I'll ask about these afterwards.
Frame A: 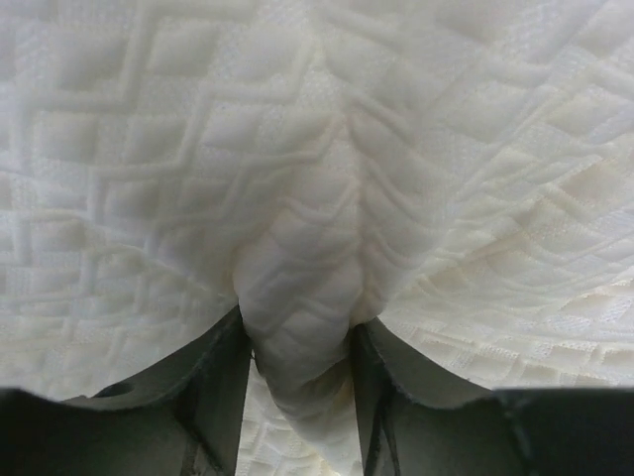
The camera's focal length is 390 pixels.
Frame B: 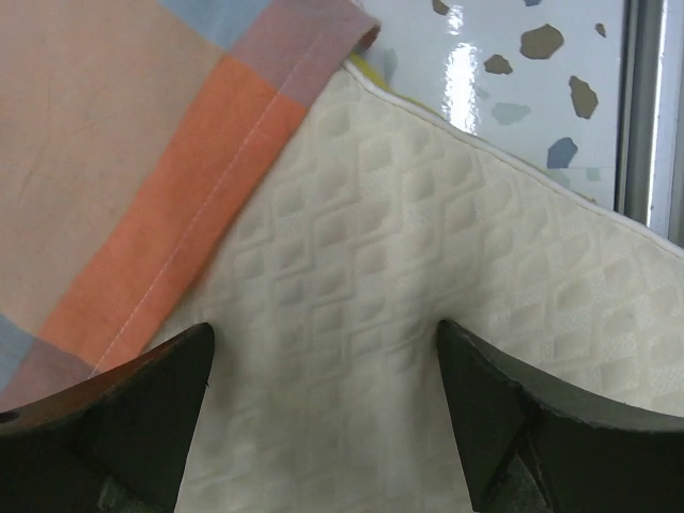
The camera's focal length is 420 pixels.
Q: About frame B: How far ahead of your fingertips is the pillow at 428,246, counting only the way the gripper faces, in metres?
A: 0.020
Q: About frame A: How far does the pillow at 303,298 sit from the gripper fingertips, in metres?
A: 0.034
